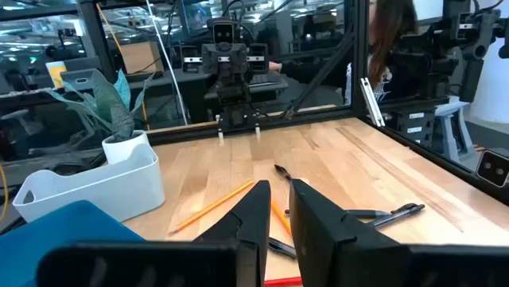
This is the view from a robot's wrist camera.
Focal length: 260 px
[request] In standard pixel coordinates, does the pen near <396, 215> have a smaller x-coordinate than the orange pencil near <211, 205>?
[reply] no
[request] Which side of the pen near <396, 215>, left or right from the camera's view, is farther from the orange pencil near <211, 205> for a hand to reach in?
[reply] right
